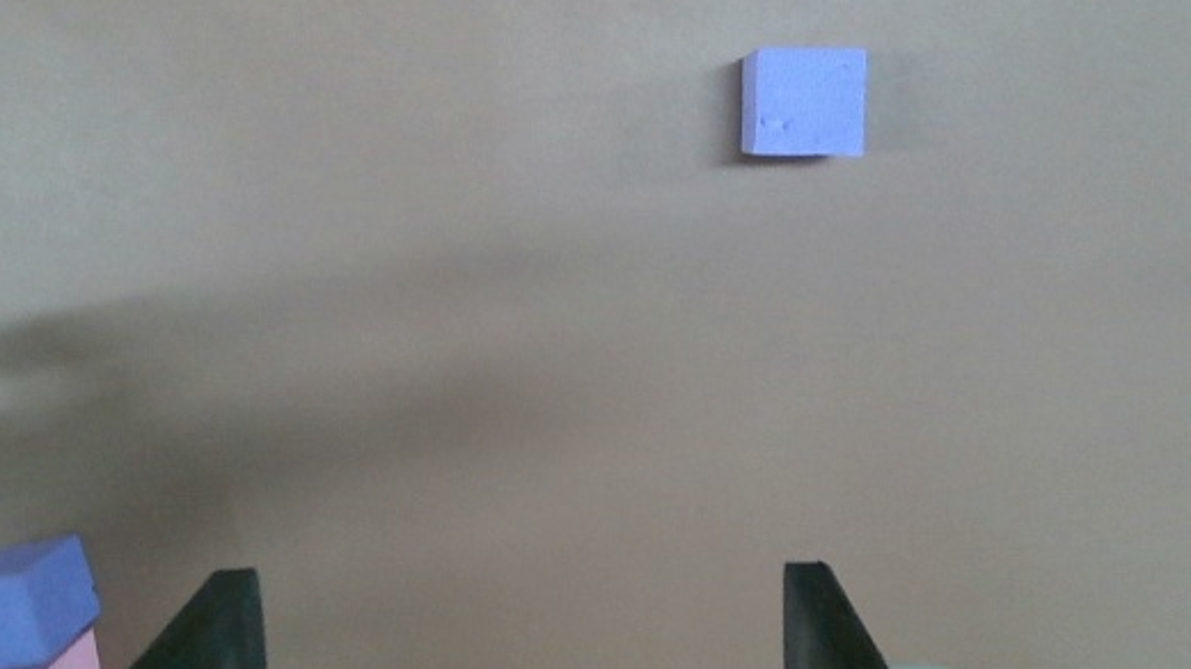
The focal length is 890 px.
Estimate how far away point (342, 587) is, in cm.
60.1
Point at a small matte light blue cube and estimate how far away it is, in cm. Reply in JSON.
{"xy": [800, 90], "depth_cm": 49.1}
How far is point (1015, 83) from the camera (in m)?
0.544
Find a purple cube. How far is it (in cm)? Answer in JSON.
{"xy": [12, 615], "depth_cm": 53.2}
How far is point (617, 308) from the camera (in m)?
0.571
